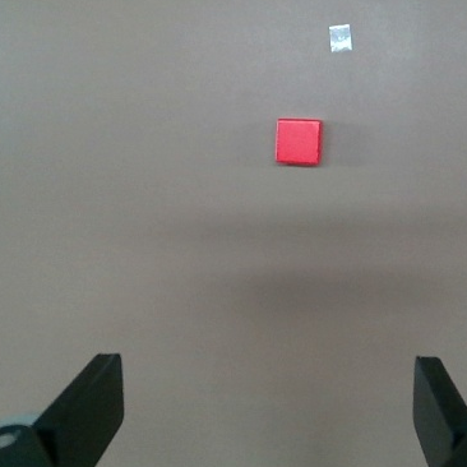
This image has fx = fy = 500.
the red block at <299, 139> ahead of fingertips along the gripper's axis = 15.3 inches
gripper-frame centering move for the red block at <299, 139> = 0.3 inches right and 2.9 inches up
